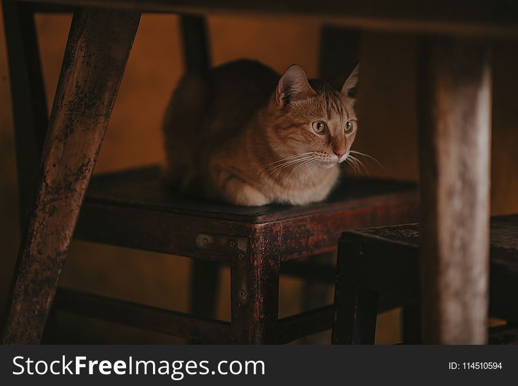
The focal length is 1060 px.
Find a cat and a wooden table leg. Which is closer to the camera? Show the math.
Cat: pixel (259, 134), depth ≈ 151.0 cm
Wooden table leg: pixel (455, 188), depth ≈ 107.4 cm
Comparison: 107.4 < 151.0
Answer: wooden table leg
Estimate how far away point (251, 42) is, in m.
2.171
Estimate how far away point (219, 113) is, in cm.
164.0
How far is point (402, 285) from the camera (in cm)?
123.2
